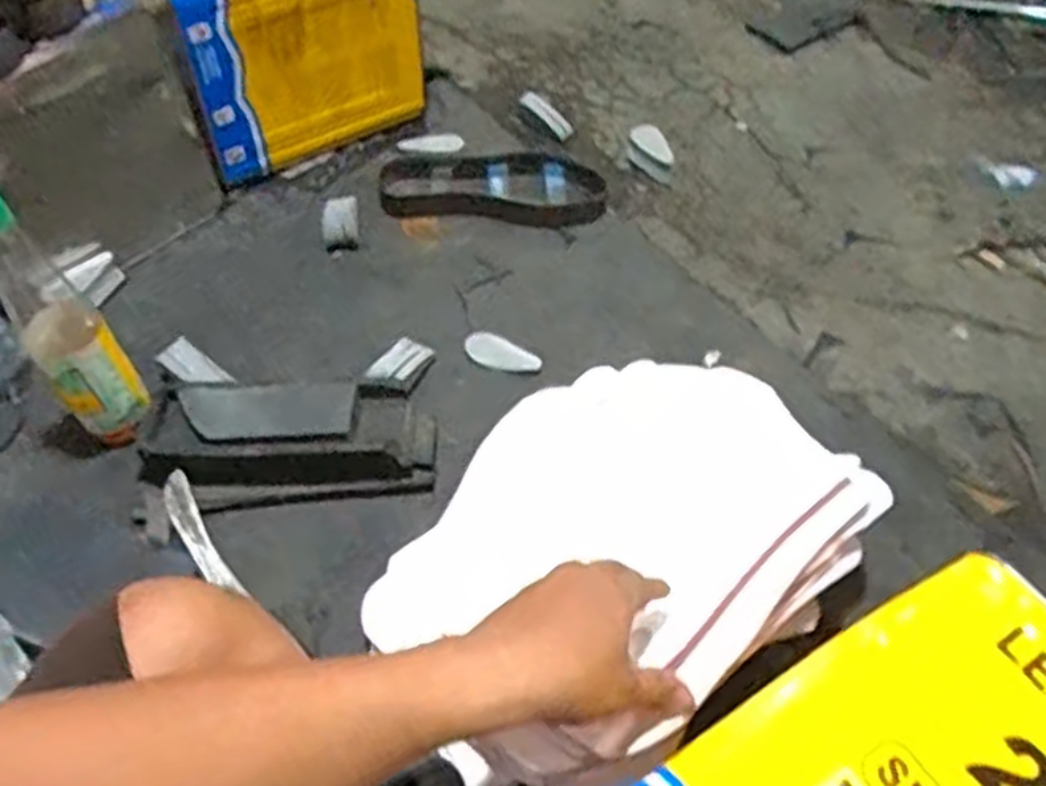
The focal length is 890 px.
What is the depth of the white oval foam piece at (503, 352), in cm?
83.0
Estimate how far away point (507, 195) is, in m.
0.96
